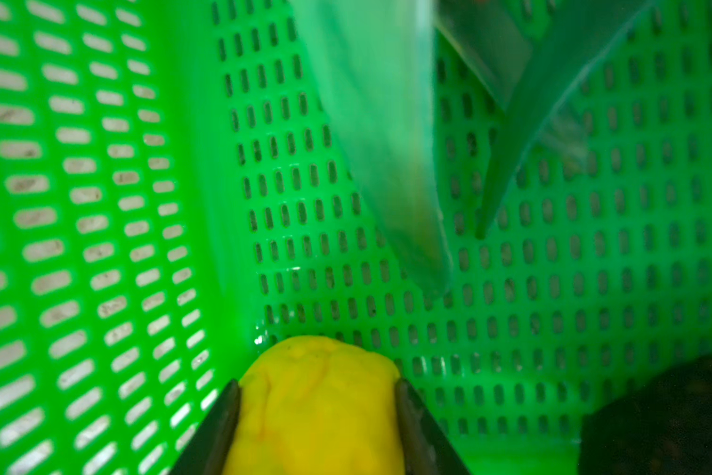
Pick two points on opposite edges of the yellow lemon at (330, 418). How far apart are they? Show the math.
True size ≈ 4.0 cm
Edges: (239, 418), (395, 418)
Size in the image = 395 − 239 = 156 px
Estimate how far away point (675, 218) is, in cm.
9.5
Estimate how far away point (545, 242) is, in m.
0.102
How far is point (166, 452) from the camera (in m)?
0.096
